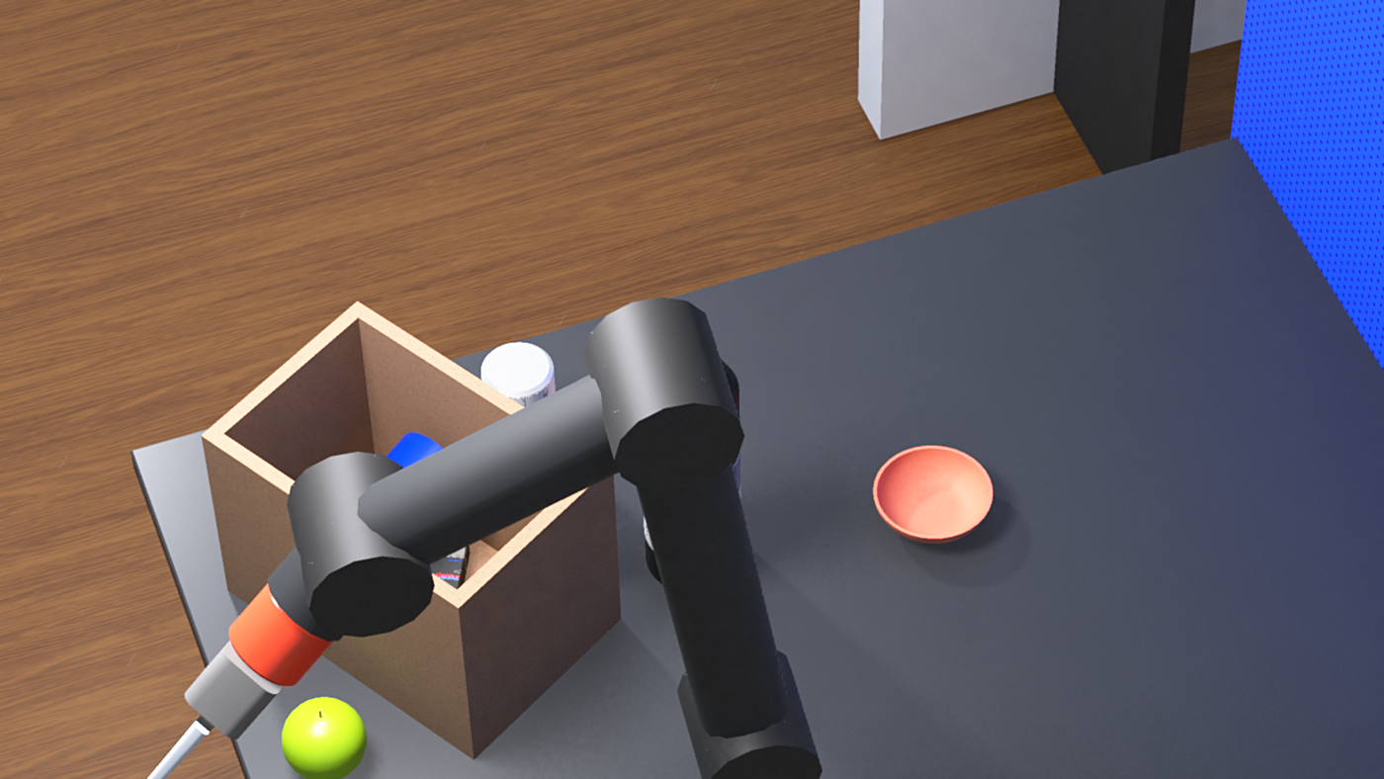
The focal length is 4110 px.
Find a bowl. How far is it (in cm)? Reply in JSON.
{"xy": [932, 493], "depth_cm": 379.3}
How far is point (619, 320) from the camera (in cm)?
305.6
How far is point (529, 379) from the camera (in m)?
3.737
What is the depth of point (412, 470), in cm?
315.6
